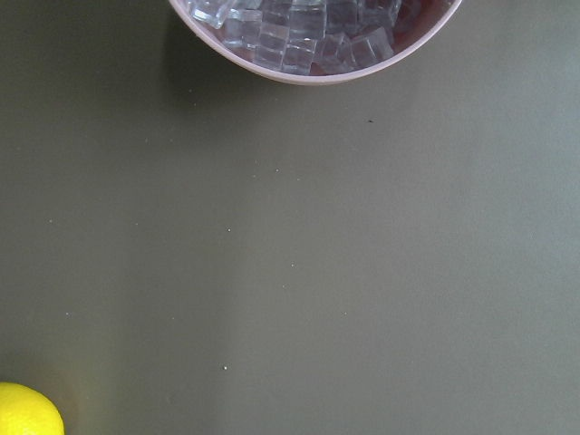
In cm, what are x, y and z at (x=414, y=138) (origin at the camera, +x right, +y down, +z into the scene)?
(10.0, -6.3, 34.1)

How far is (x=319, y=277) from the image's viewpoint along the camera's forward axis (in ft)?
1.141

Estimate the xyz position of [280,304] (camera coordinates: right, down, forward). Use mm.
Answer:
(-9, 74, 349)

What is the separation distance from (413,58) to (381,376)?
263mm

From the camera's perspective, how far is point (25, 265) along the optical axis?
34.8cm

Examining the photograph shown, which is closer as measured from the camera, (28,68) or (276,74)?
(276,74)

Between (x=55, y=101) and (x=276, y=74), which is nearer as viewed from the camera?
(x=276, y=74)

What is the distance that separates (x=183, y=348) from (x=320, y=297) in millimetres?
122

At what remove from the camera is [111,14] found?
33.5 cm

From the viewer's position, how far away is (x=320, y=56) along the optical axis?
11.27 inches

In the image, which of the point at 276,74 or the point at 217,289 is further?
the point at 217,289

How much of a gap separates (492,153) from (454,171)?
0.034m

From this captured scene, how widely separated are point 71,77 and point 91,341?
21.8cm

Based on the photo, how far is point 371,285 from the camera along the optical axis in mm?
348

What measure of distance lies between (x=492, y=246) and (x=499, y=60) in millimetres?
152

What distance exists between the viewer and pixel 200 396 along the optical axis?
0.354 meters

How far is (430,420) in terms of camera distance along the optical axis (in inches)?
13.95

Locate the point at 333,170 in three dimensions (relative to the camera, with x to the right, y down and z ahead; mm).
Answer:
(34, -37, 343)

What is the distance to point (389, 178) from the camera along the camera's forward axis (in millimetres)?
343

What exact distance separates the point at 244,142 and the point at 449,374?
0.849ft

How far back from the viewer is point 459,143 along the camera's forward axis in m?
0.341
